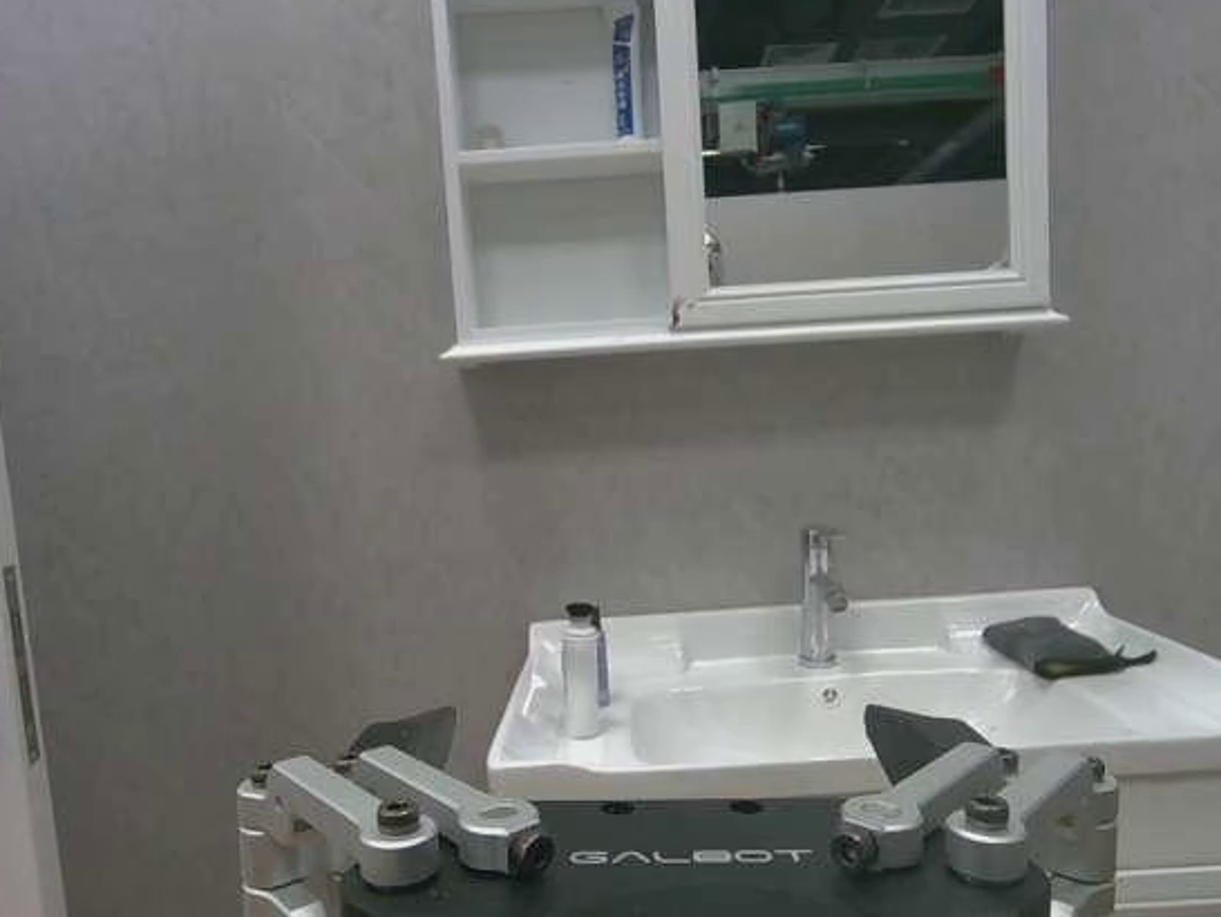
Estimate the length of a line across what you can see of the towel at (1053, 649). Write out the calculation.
Physical size: about 16.2 cm
Endpoints: (986, 627), (1116, 670)
Apparent size = sqrt((1116 - 986)^2 + (670 - 627)^2) = 137 px
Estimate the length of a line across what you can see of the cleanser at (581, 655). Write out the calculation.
Physical size: about 14.7 cm
Endpoints: (581, 604), (581, 739)
Apparent size = 739 - 604 = 135 px
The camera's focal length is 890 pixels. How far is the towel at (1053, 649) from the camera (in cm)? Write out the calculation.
Depth = focal length * physical size / apparent size = 890 * 16.2 / 137 = 105.2 cm
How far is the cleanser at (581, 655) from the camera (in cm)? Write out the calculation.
Depth = focal length * physical size / apparent size = 890 * 14.7 / 135 = 96.9 cm
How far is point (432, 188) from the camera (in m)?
1.160
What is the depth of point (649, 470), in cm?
120.6
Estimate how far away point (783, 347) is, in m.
1.185
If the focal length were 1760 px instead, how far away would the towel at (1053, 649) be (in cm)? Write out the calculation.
Depth = focal length * physical size / apparent size = 1760 * 16.2 / 137 = 208.1 cm
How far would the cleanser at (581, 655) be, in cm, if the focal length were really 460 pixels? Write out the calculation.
Depth = focal length * physical size / apparent size = 460 * 14.7 / 135 = 50.1 cm
